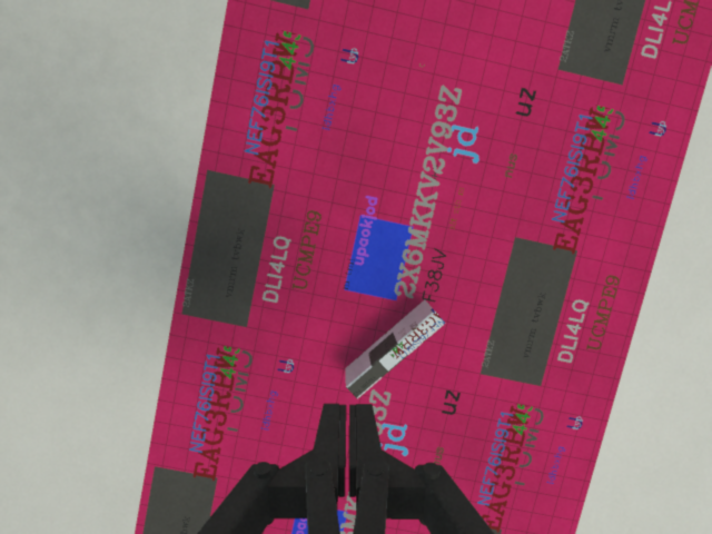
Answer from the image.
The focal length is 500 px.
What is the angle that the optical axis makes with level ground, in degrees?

approximately 82 degrees

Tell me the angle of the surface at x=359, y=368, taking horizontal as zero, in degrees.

approximately 89 degrees

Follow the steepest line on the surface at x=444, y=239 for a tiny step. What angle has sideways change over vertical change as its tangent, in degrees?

approximately 90 degrees

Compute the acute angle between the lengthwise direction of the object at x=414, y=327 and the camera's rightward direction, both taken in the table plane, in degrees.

approximately 41 degrees

